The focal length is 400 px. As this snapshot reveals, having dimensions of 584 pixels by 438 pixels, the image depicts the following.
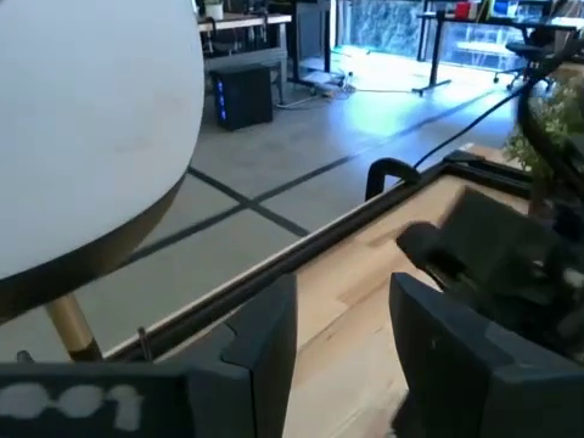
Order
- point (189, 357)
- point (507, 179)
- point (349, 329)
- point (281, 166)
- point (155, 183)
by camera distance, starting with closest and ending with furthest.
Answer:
1. point (189, 357)
2. point (155, 183)
3. point (349, 329)
4. point (507, 179)
5. point (281, 166)

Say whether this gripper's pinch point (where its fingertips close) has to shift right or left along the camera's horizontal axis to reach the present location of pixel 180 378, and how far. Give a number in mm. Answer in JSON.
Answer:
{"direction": "left", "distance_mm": 25}

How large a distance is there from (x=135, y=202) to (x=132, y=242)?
2.2 centimetres

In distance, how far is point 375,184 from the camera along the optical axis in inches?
29.33

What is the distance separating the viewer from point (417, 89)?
4749 millimetres

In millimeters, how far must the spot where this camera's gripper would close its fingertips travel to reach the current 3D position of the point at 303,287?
387

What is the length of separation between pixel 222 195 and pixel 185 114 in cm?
248.8

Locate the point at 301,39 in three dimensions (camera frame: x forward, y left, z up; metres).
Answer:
(4.997, -0.121, 2.272)

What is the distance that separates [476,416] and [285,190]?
261.1 centimetres

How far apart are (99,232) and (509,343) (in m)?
0.128

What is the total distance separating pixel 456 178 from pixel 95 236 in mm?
725

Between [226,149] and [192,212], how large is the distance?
1.054 meters

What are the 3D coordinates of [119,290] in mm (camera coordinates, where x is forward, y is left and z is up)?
(1836, 786, -326)

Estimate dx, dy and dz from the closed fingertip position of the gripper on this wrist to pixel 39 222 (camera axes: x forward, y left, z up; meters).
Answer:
(0.014, 0.092, 0.019)

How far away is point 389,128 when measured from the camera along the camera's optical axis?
3700 mm

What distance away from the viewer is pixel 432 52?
16.203ft

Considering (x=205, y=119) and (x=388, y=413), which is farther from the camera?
(x=205, y=119)

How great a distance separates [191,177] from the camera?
2.875 meters

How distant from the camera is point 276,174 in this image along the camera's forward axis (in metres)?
2.880

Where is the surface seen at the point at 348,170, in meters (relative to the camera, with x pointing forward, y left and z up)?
(2.913, -0.422, 0.356)

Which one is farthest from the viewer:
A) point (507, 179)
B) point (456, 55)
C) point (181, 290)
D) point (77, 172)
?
point (456, 55)

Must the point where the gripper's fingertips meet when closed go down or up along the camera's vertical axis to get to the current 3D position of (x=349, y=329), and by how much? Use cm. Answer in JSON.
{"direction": "down", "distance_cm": 10.1}

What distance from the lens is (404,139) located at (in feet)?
11.294

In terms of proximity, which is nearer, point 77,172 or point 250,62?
point 77,172

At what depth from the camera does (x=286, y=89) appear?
491.2 centimetres

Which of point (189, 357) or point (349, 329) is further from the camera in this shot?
point (349, 329)

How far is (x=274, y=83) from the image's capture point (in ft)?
14.077
